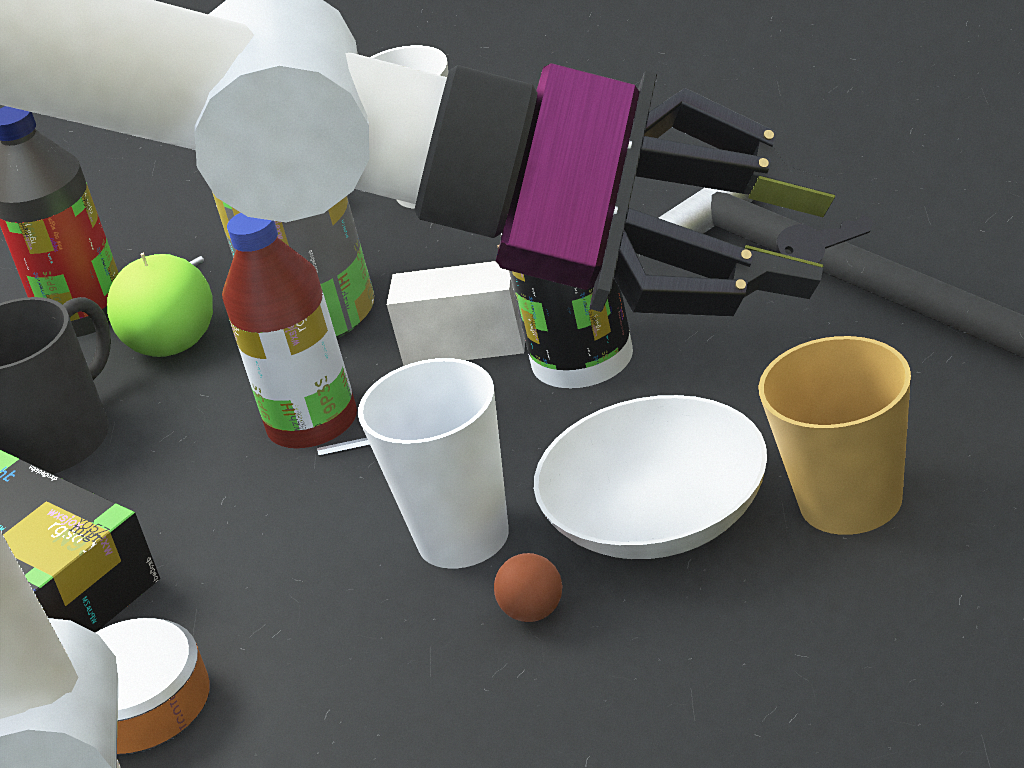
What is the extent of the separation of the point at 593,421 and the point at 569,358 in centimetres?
8.8

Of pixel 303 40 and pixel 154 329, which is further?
pixel 154 329

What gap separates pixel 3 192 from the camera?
1606 millimetres

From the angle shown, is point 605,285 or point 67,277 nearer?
point 605,285

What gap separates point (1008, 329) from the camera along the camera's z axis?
141.9 cm

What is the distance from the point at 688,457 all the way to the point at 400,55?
0.471m

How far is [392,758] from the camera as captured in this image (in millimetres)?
1251

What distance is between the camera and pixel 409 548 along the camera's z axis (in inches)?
54.94

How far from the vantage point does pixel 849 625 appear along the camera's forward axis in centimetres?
126.5

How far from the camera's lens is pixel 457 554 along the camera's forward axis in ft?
4.471

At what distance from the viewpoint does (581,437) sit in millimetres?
1403

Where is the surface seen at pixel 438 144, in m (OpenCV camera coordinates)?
(-0.032, -0.103, 0.969)

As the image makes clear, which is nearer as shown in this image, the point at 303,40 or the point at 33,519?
the point at 303,40

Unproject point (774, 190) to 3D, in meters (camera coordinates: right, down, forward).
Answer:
(0.118, -0.087, 1.015)

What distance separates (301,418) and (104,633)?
224 millimetres

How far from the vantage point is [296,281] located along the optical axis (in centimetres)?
144.3

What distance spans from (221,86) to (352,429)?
0.579m
